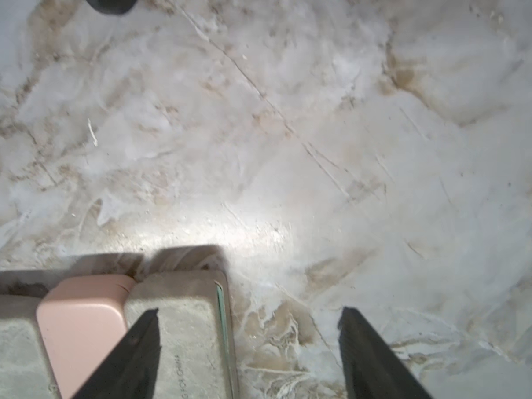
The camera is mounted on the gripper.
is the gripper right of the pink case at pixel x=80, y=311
yes
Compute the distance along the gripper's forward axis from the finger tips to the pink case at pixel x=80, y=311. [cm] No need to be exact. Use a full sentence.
The axial distance from the jaws to the pink case at pixel x=80, y=311 is 8 centimetres.
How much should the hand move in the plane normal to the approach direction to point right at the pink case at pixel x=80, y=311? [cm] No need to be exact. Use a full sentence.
To center the pink case at pixel x=80, y=311 on the tool axis, the gripper moves 12 centimetres left and 10 centimetres down.
